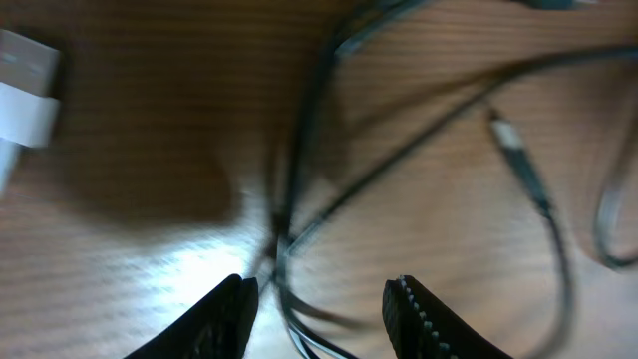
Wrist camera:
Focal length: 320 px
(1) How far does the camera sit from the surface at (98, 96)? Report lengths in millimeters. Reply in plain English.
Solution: The estimated depth of the surface at (98, 96) from the camera is 90 millimeters.
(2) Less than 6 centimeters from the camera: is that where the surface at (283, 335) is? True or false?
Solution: false
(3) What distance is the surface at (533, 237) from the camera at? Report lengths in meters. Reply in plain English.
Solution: The z-distance from the camera to the surface at (533, 237) is 0.171 meters.
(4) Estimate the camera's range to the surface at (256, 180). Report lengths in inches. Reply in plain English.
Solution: The surface at (256, 180) lies at roughly 4.4 inches from the camera.
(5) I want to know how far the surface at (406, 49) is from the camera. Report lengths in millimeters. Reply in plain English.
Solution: The surface at (406, 49) has a depth from the camera of 115 millimeters.
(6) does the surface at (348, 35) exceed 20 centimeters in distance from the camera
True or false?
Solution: false
